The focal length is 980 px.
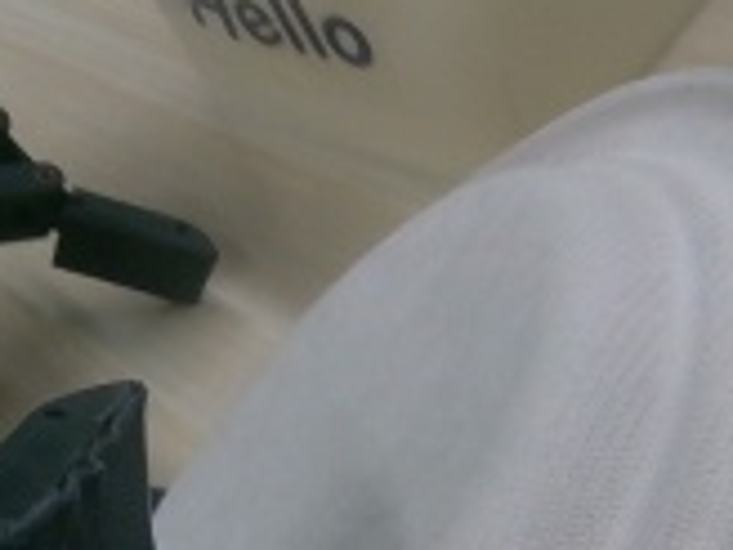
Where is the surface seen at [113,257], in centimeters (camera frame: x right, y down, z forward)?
(-6.6, -0.4, 25.5)

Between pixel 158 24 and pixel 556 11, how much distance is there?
7.40 inches

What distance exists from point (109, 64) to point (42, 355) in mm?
136

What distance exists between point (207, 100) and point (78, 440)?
0.261 metres

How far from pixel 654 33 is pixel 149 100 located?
170mm

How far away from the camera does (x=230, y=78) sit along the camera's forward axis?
29.9 cm

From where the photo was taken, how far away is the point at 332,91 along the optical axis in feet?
0.875

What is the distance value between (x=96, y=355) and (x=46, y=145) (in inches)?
4.27

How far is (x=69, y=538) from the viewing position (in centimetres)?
7.4

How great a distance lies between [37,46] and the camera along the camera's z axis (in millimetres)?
393

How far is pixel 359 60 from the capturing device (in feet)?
0.814

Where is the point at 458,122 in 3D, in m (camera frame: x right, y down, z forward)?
(0.023, -0.037, 0.248)

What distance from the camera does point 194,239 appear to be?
25.6cm

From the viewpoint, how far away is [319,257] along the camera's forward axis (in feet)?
0.878

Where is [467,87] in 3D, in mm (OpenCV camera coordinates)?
(24, -44, 237)

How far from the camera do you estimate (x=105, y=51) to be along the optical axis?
1.230 feet

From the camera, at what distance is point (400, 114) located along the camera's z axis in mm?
256
